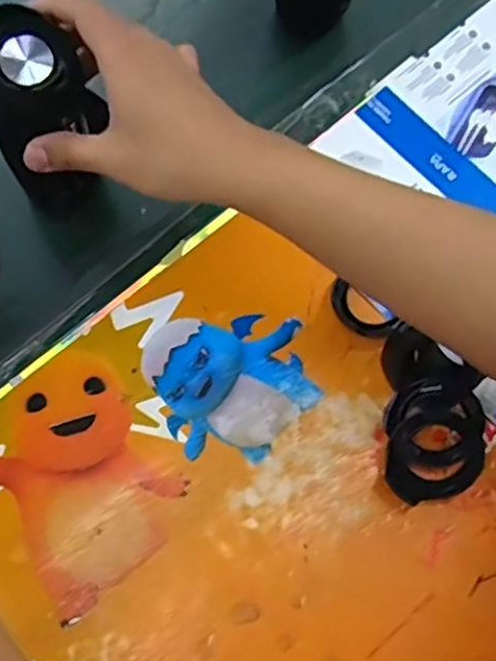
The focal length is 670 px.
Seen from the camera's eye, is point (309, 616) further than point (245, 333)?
No

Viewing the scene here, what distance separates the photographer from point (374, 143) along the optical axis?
576 mm

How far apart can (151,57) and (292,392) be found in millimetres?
238

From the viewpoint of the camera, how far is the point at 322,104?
0.594 metres

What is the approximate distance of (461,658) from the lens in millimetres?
432

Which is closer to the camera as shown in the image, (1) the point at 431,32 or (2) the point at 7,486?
(2) the point at 7,486

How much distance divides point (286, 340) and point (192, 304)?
7.7cm

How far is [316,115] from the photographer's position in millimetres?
590

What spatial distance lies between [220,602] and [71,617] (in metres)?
0.103

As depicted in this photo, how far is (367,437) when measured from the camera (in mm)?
489

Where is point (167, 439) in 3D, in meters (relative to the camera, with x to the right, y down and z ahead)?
(-0.059, 0.080, 0.475)

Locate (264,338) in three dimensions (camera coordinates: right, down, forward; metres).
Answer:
(0.011, 0.009, 0.512)

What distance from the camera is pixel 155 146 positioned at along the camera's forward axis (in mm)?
419

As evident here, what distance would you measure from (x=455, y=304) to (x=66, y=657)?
13.09 inches

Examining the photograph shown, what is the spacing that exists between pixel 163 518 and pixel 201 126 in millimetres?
256

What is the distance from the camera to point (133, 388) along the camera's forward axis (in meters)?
0.487

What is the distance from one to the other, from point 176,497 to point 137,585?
67 millimetres

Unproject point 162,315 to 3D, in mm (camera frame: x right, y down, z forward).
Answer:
(-67, -9, 514)

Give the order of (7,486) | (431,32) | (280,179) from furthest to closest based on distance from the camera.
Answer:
(431,32) > (7,486) > (280,179)

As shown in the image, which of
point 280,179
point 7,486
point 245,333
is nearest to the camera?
point 280,179

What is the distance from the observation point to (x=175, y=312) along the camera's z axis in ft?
1.689

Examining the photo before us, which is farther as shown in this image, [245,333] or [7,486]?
[245,333]

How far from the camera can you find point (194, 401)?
1.595 ft
